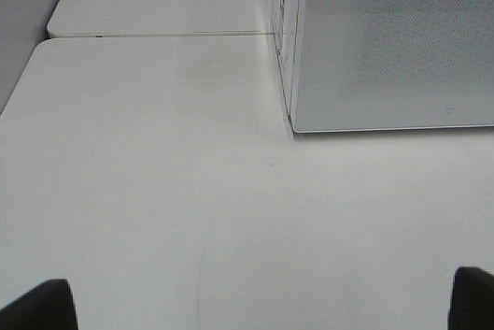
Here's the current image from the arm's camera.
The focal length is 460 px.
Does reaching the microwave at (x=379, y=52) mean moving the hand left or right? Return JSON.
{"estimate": "right"}
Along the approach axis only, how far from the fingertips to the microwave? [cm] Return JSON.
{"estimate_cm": 37.9}
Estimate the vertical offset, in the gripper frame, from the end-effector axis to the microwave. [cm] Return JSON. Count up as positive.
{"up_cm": 2.8}
